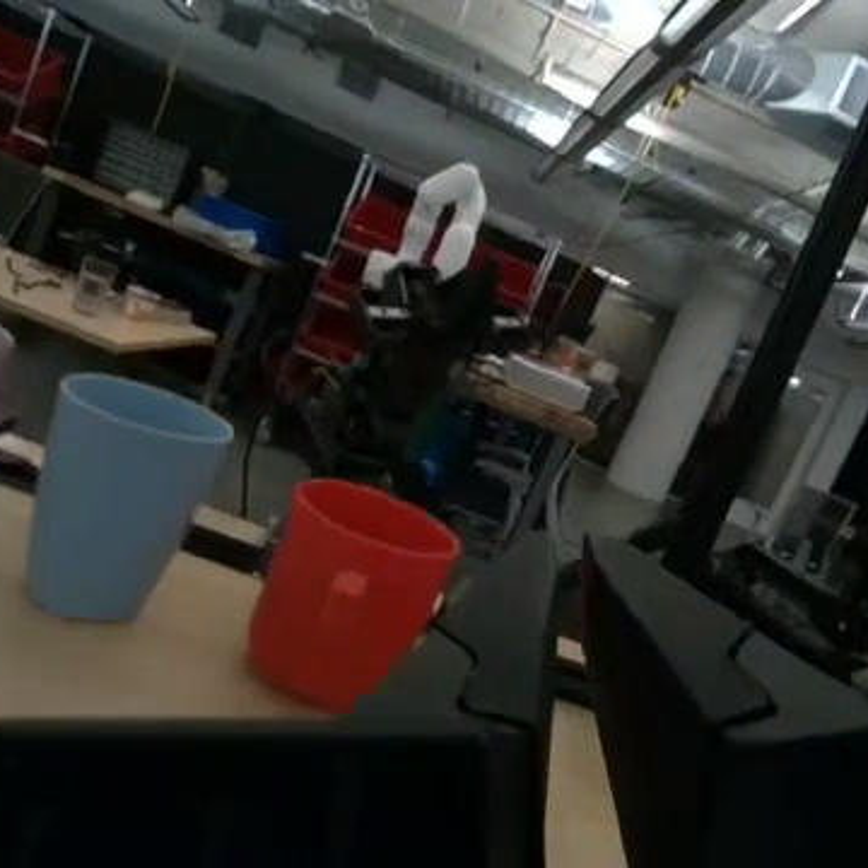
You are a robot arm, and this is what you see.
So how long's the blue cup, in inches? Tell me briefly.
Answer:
End to end, the blue cup spans about 4.6 inches.
